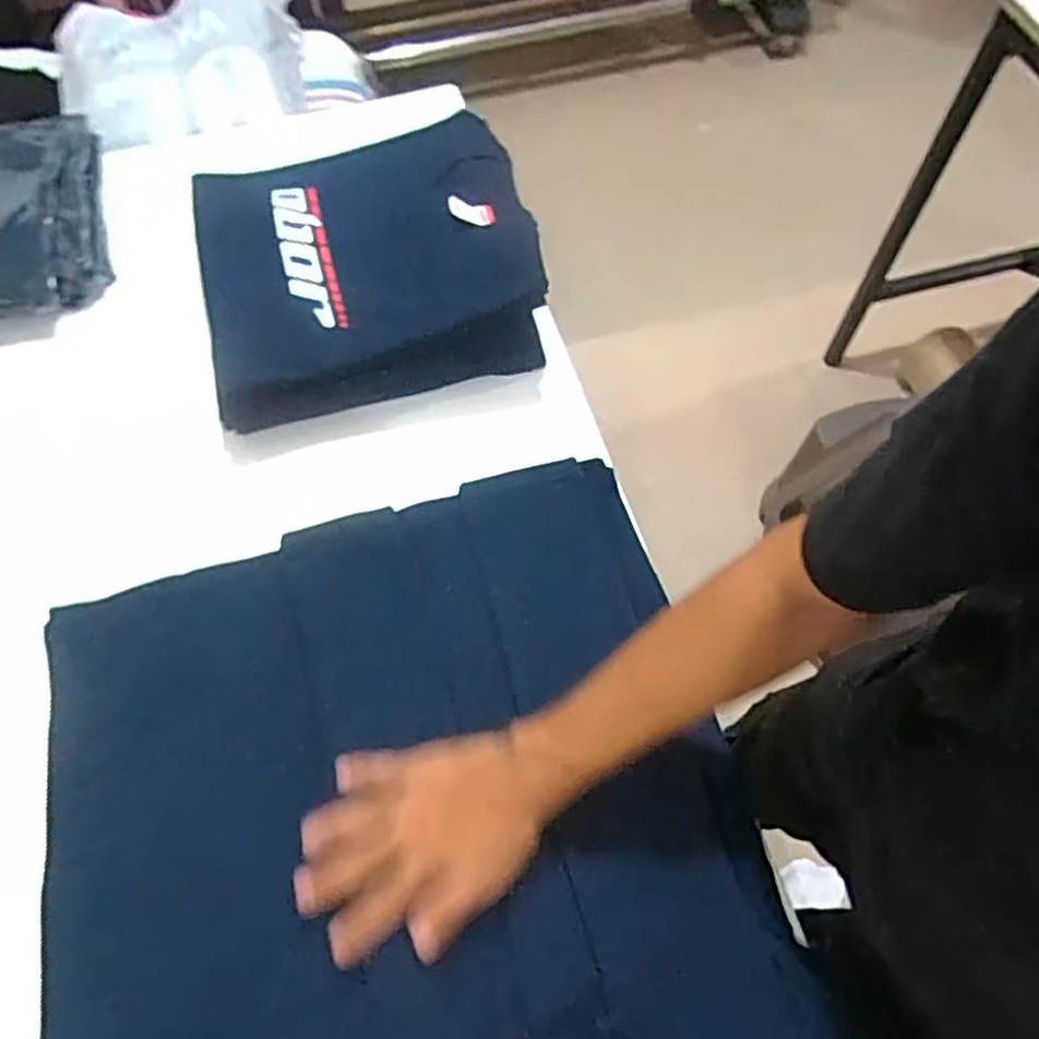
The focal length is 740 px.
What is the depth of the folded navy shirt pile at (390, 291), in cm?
78.7
